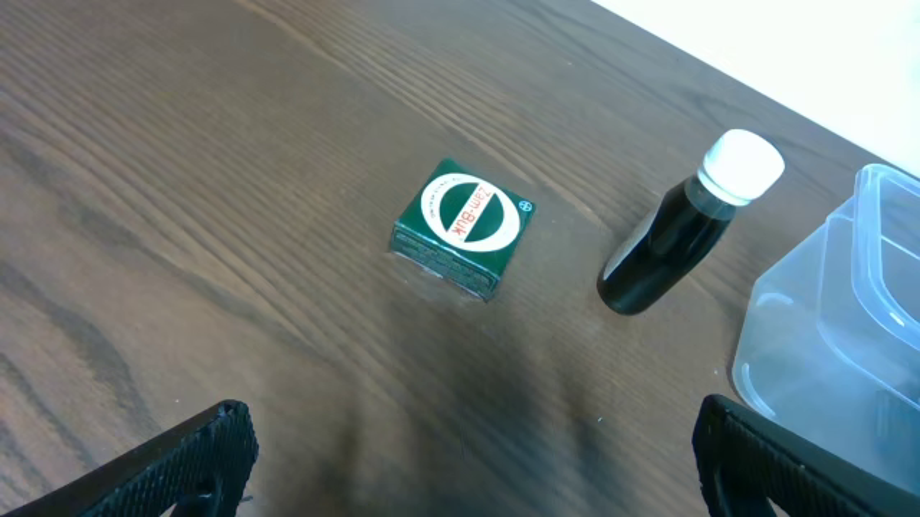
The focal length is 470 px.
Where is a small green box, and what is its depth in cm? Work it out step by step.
Location: (457, 230)
Edge pixels: (413, 201), (512, 253)
Apparent span = sqrt((512 - 413)**2 + (253 - 201)**2) = 112 px
Actual span ~ 6.0 cm
Distance from the camera = focal length * actual span / apparent span = 470 * 6.0 / 112 = 25.2 cm
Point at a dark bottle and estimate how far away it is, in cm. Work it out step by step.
Location: (679, 231)
Edge pixels: (609, 306), (764, 140)
Apparent span = sqrt((764 - 609)**2 + (306 - 140)**2) = 227 px
Actual span ~ 11.6 cm
Distance from the camera = focal length * actual span / apparent span = 470 * 11.6 / 227 = 24.0 cm
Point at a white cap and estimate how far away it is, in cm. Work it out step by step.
Location: (742, 167)
Edge pixels: (715, 194), (765, 140)
Apparent span = sqrt((765 - 715)**2 + (194 - 140)**2) = 74 px
Actual span ~ 3.2 cm
Distance from the camera = focal length * actual span / apparent span = 470 * 3.2 / 74 = 20.3 cm
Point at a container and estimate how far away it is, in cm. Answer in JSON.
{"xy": [825, 371], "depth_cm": 22.3}
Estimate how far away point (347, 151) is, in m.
0.298
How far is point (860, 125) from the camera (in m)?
0.498
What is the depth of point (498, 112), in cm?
36.6
